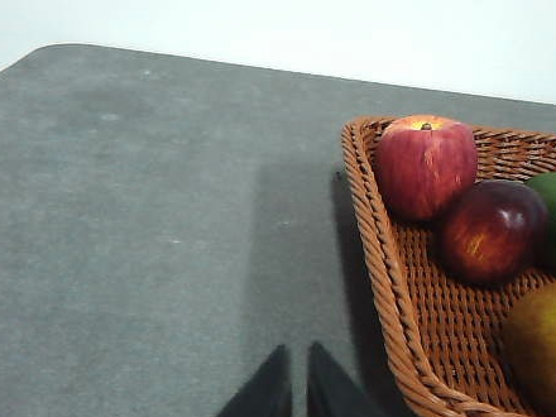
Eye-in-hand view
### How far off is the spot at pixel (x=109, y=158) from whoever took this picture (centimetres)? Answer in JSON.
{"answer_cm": 46.0}

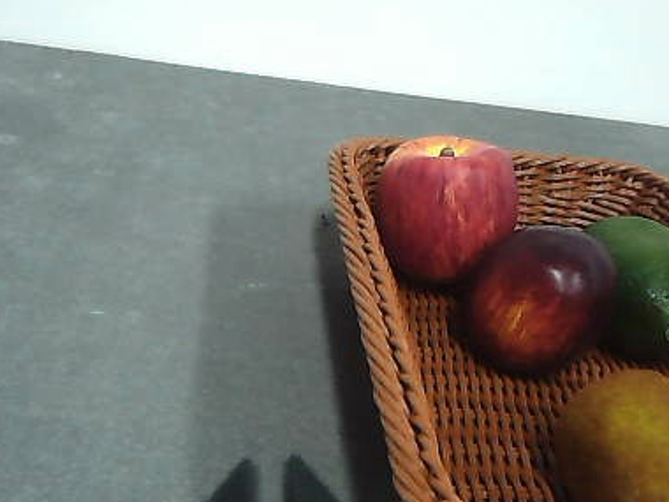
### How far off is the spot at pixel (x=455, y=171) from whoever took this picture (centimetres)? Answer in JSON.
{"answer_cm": 37.6}

